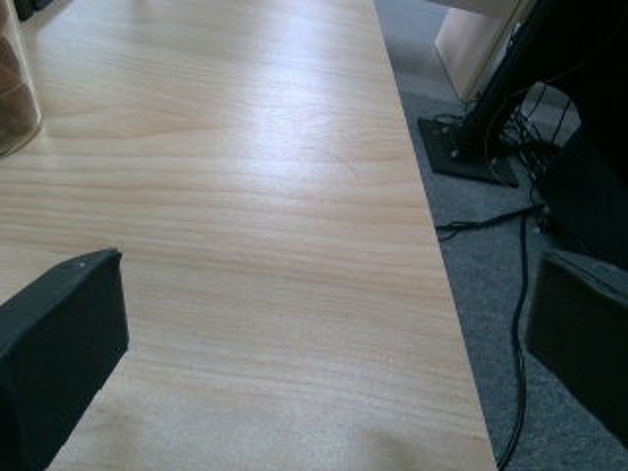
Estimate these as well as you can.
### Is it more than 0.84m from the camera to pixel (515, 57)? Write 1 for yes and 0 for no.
1

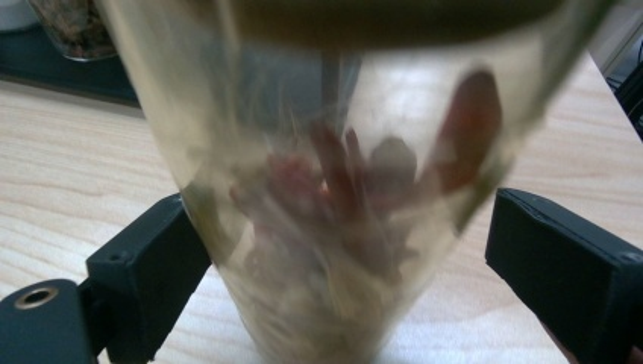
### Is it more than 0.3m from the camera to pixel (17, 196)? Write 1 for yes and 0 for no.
0

